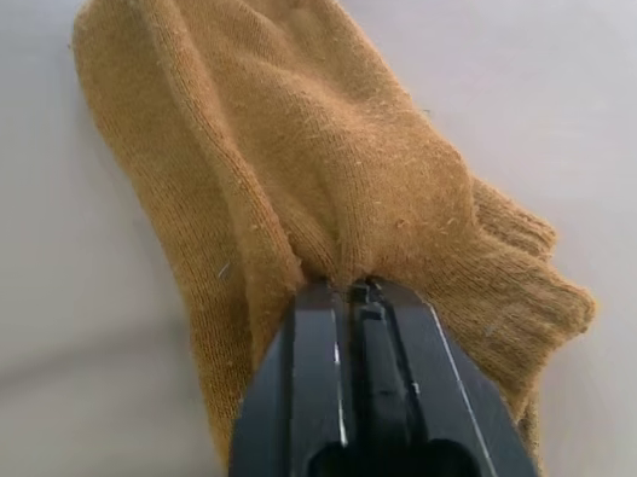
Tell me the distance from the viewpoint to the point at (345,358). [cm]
6.8
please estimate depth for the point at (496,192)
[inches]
4.6
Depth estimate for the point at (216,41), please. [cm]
12.8
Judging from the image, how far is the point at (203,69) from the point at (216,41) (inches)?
0.5
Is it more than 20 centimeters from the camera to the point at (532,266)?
No
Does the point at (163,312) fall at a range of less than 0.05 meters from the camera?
No
